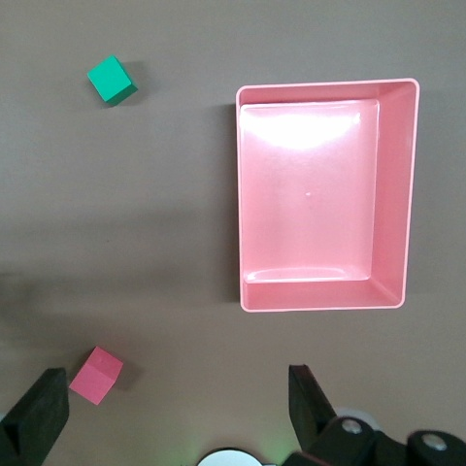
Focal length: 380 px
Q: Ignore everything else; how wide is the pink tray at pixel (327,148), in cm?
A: 25.4
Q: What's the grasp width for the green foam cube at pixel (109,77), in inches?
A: 1.9
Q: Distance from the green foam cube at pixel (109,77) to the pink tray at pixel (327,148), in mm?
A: 354
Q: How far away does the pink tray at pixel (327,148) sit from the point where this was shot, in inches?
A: 23.7
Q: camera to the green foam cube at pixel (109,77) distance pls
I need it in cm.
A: 54.7
